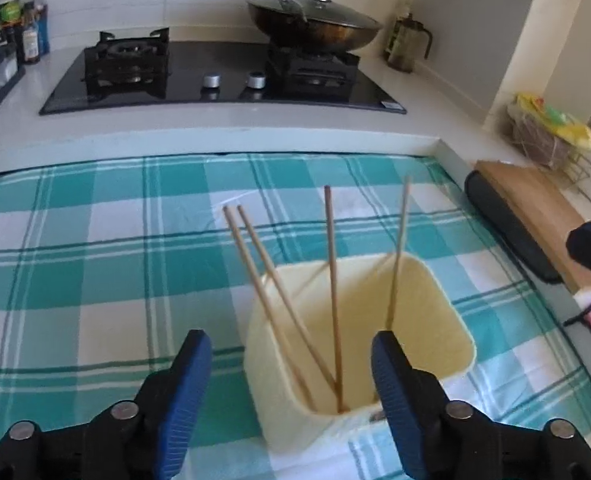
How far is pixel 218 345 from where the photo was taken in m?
0.361

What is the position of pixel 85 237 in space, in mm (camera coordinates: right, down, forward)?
(-273, -5, 422)

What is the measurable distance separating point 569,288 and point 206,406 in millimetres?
513

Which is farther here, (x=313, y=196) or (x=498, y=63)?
(x=498, y=63)

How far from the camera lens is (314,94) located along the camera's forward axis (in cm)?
71.3

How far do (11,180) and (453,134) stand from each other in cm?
86.4

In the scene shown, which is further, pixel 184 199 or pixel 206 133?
pixel 206 133

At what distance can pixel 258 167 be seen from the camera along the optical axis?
582mm

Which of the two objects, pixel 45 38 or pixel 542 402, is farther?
pixel 45 38

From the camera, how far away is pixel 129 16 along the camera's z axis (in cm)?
81.2

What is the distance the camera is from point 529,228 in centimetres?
51.1

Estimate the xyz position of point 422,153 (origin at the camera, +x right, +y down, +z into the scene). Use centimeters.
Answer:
(26.2, -18.0, 71.5)

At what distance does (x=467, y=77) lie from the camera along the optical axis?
0.851 meters

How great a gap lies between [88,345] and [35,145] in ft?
1.167

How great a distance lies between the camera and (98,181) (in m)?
0.491

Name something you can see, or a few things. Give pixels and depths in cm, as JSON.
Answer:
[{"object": "checked cloth", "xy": [67, 280], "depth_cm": 37.0}]

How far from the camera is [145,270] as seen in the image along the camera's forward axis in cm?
40.7

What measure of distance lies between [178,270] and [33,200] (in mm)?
271
